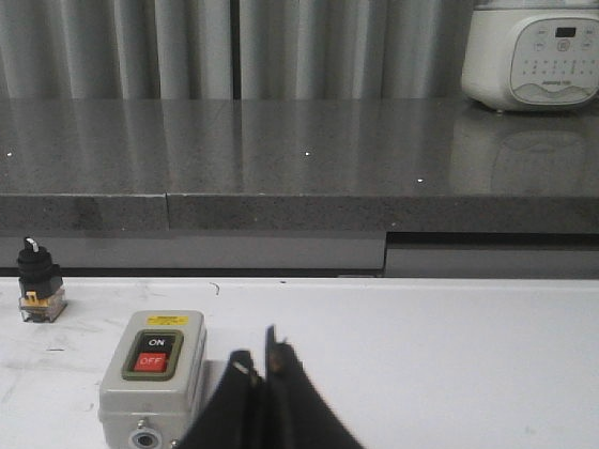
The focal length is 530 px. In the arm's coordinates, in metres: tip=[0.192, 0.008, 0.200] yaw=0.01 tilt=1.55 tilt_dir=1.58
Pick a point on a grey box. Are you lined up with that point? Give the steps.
Grey box: pixel (152, 378)
Where the gripper would land if lowered straight down: below the picture
Error right in the picture ≈ -0.075 m
Error up in the picture ≈ 0.177 m
Picture right, in the arm's axes = (cos(yaw), sin(yaw)) = (cos(0.01), sin(0.01)) = (1.000, 0.010)
Picture up, in the arm's axes = (-sin(yaw), cos(yaw)) = (-0.010, 1.000)
Move = error right × picture right + error up × picture up = -0.075 × (1.000, 0.010) + 0.177 × (-0.010, 1.000) = (-0.077, 0.176) m
New position = tip + move = (0.192, 0.008) + (-0.077, 0.176) = (0.115, 0.184) m
Length of the move = √((-0.077)² + 0.176²) = 0.192 m
Lined up (within 0.02 m)? 0.192 ≥ 0.02, so no
